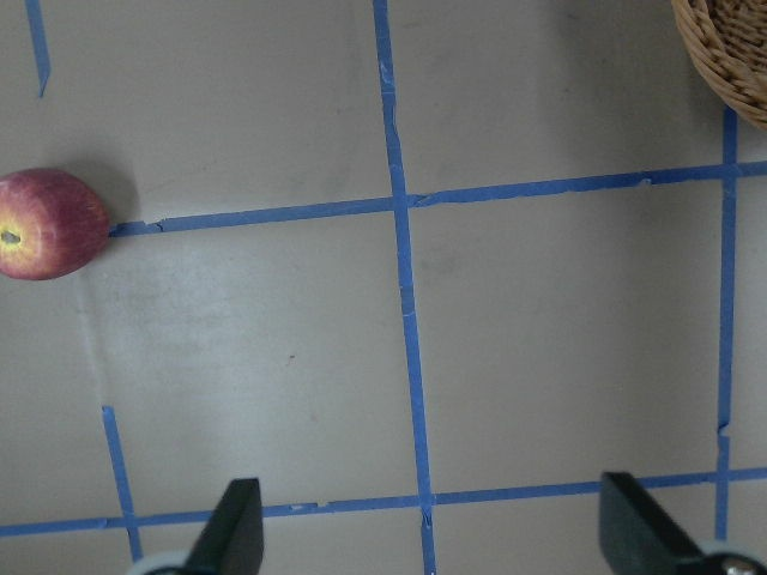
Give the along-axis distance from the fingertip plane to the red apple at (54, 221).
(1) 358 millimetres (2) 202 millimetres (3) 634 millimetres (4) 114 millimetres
2
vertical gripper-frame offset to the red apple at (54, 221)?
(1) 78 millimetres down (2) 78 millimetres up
2
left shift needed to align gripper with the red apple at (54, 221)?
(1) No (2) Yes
2
